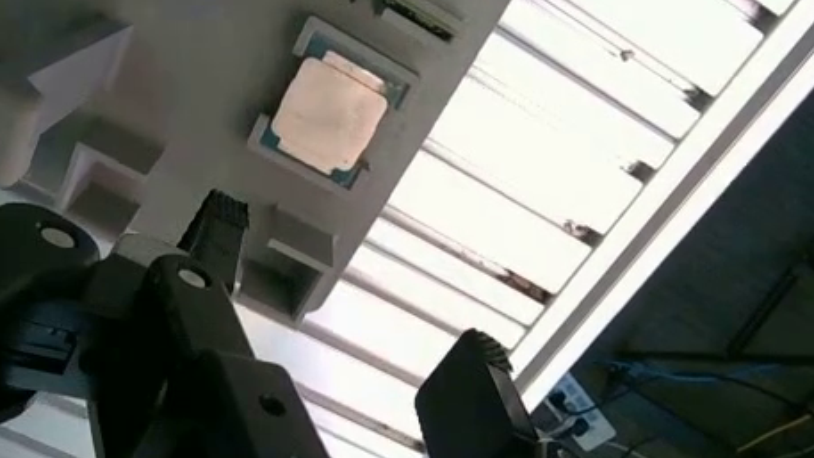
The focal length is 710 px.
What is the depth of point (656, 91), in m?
0.327
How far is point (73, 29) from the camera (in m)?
0.313
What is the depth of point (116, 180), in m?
0.346
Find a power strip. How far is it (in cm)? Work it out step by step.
Pixel: (572, 396)
Edges: (558, 428), (596, 402)
Apparent size = √((596 − 558)² + (428 − 402)²) = 46 px
Real size ≈ 8.8 cm
Distance = focal length × real size ÷ apparent size = 710 × 8.8 ÷ 46 = 135.8 cm
